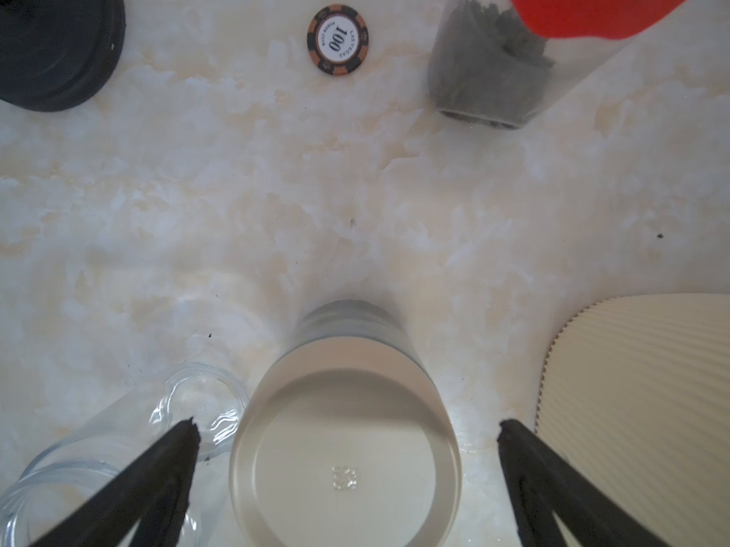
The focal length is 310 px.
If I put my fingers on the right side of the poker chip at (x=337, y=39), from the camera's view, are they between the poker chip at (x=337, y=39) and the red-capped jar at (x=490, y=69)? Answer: yes
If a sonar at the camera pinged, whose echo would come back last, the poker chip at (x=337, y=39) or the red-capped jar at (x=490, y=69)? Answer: the poker chip
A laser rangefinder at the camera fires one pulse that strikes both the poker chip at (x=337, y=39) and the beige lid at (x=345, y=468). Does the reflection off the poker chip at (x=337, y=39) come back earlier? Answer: no
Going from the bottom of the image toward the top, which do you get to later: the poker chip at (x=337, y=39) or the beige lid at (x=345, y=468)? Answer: the poker chip
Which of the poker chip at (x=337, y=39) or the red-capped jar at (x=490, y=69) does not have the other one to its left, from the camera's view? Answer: the poker chip
